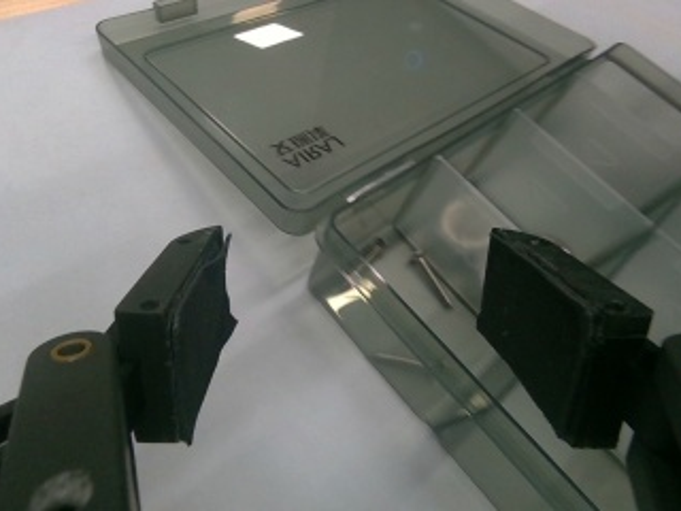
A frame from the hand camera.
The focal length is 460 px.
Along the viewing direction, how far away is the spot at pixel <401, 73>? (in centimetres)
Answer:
24.2 cm.
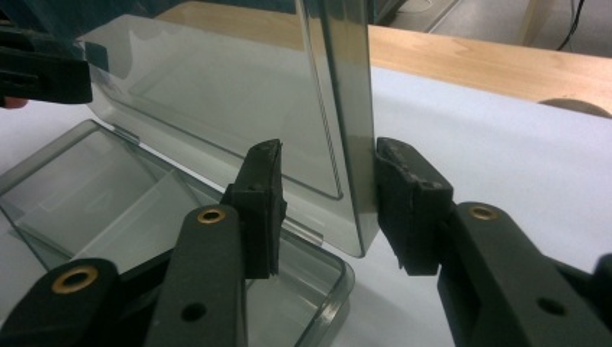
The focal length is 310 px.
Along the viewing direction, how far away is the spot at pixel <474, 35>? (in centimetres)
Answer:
137.3 cm.
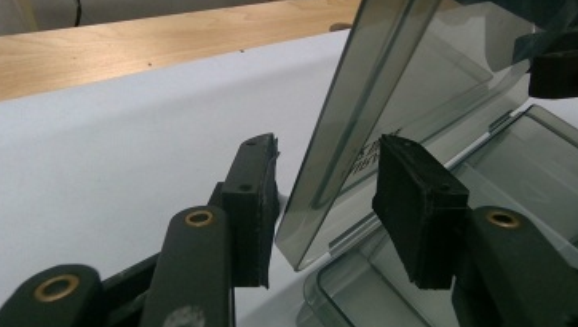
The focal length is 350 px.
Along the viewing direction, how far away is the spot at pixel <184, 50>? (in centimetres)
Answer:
28.6 cm.
